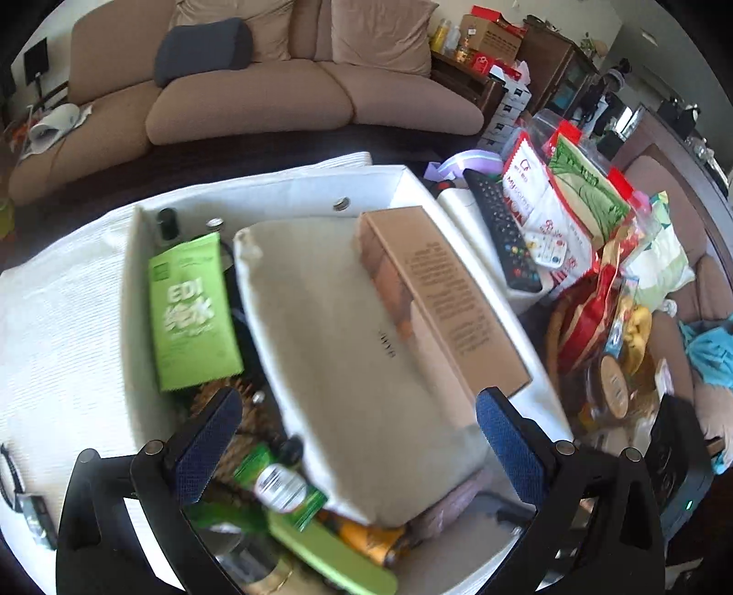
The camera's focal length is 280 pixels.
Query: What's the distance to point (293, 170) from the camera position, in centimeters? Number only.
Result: 27.1
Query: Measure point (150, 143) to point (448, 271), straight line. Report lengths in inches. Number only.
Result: 33.5
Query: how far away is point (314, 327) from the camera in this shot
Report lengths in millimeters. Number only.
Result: 249
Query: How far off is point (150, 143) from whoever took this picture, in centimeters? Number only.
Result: 53.9
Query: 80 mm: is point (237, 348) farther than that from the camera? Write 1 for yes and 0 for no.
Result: 1
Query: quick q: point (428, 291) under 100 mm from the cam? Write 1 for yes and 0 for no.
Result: 0
